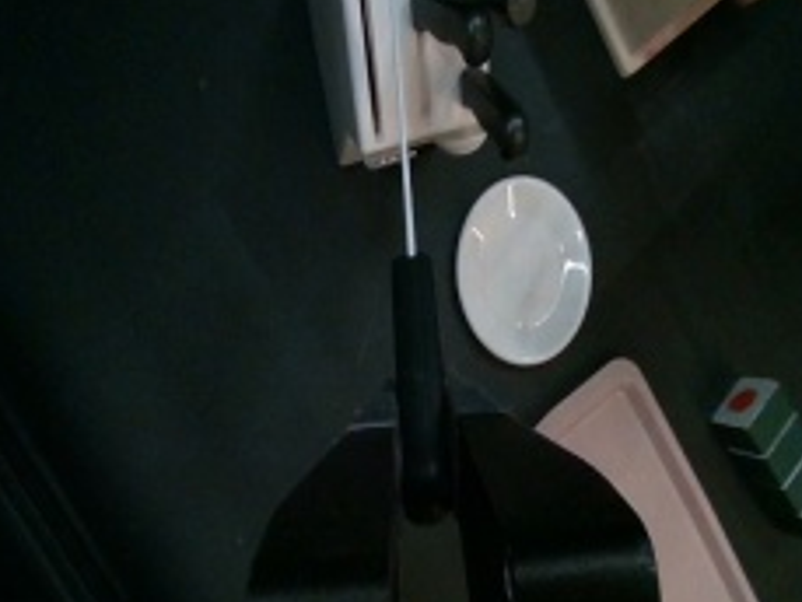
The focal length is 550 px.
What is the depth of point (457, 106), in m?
0.272
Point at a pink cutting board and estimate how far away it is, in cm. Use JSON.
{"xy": [681, 554], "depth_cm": 38.9}
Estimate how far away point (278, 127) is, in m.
0.356
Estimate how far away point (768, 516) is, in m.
0.400
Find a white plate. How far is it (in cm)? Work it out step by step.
Position in the image: (527, 264)
Edge pixels: (457, 271), (590, 271)
Apparent span = 590 − 457 = 133 px
Actual span ≈ 9.3 cm
Distance from the camera = focal length × actual span / apparent span = 550 × 9.3 / 133 = 38.5 cm
